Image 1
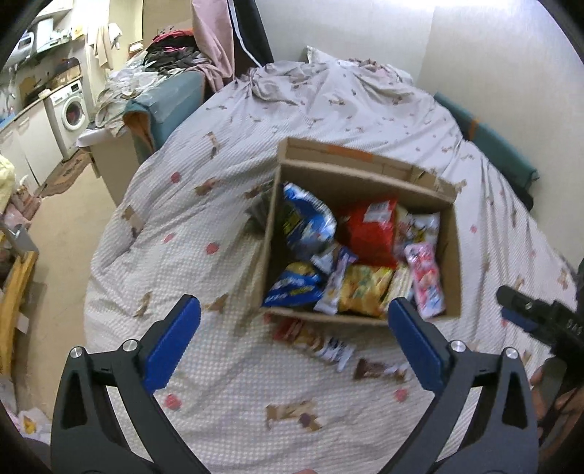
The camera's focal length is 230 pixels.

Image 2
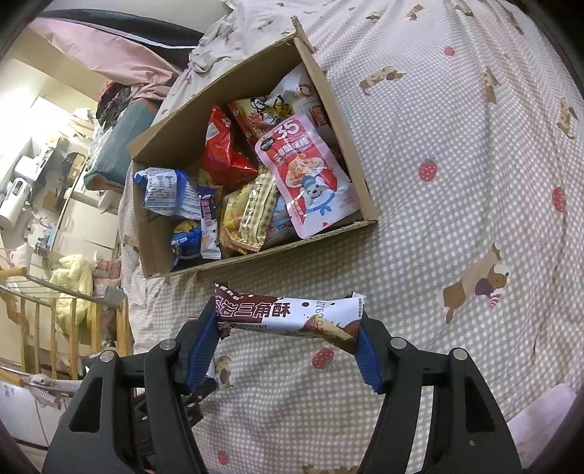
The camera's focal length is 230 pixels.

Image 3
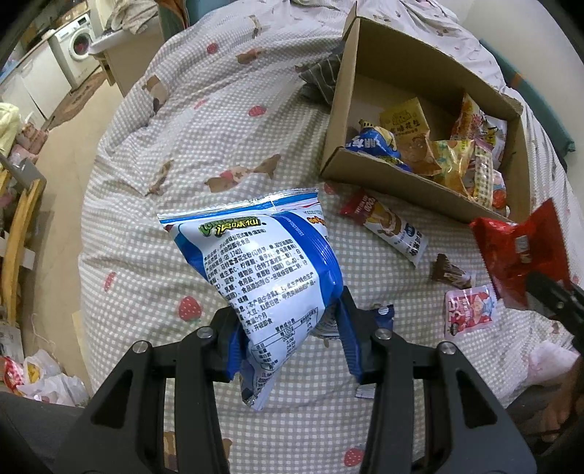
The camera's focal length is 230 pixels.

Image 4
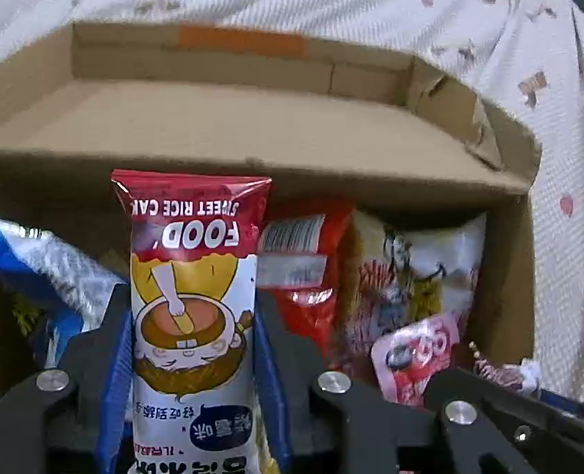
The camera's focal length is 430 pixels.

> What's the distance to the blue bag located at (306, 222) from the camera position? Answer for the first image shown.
10.5 inches.
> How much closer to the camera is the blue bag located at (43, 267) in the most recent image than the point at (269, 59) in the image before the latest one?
6.0 inches.
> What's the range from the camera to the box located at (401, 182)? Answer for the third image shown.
7.1 inches.
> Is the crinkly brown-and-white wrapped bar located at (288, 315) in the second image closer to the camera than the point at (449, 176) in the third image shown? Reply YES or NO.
YES.
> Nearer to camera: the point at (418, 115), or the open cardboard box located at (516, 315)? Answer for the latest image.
The open cardboard box located at (516, 315).
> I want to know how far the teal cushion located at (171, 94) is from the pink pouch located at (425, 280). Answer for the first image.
24.7 inches.
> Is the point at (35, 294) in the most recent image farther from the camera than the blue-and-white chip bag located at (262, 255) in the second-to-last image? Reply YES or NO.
YES.
